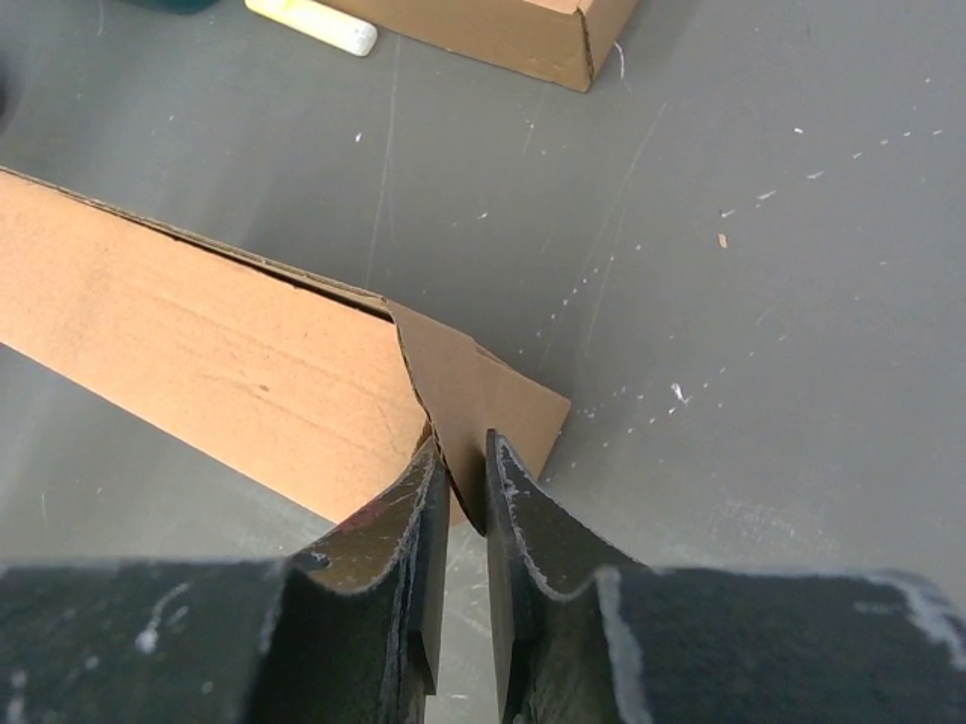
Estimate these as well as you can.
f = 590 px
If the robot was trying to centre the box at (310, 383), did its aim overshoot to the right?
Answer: yes
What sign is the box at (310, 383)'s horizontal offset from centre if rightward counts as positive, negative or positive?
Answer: negative
